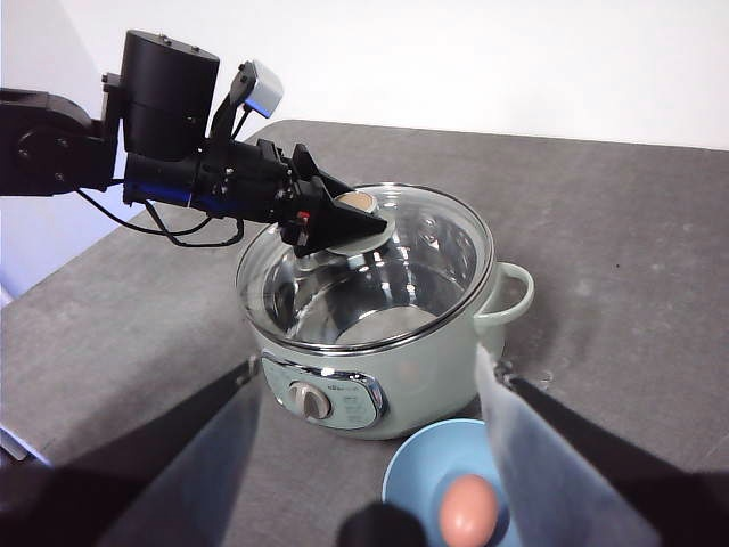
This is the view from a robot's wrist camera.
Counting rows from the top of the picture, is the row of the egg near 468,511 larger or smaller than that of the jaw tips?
The row number is larger for the egg near 468,511.
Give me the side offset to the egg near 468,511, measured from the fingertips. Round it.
Maybe 3 in to the right.
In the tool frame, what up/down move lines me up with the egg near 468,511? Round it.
Shift 9 in down.
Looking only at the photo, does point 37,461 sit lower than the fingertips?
Yes.
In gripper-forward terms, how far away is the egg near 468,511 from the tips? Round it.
7 in.
